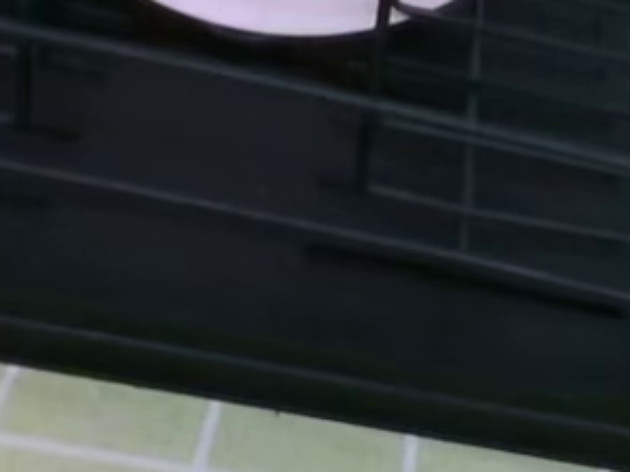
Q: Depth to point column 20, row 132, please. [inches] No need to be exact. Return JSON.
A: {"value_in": 14}
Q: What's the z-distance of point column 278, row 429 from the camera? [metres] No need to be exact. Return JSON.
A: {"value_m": 0.31}
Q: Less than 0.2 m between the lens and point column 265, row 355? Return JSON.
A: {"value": false}
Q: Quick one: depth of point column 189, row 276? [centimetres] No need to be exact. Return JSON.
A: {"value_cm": 33}
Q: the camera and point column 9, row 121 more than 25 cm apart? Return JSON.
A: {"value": true}
